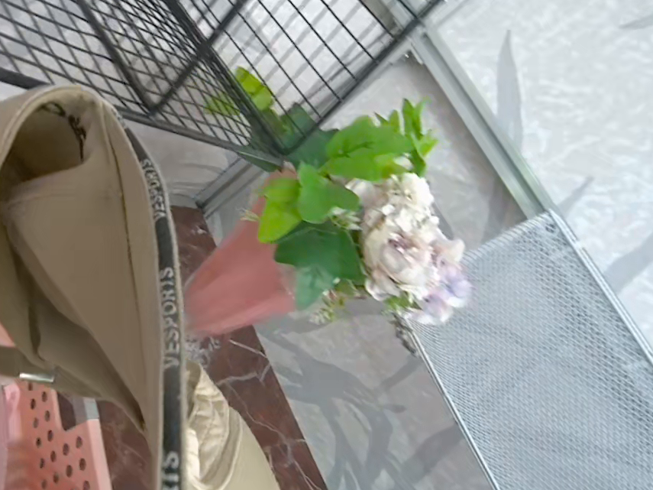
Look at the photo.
Q1. Estimate the camera's range to the spot at 344,194.
A1. 15.9 inches

Q2. So how far away from us is the spot at 249,264 in this picture?
A2. 19.5 inches

Q3. Determine the distance from the spot at 625,187 to the spot at 221,218.
A3. 19.9 inches

Q4. Which is nearer to us in this shot, the spot at 565,413 or the spot at 225,209?
A4. the spot at 565,413

Q5. what's the real distance the spot at 565,413 to the spot at 486,8
A5. 18.5 inches

Q6. Distance of the spot at 221,218 from the lens?
A6. 33.1 inches

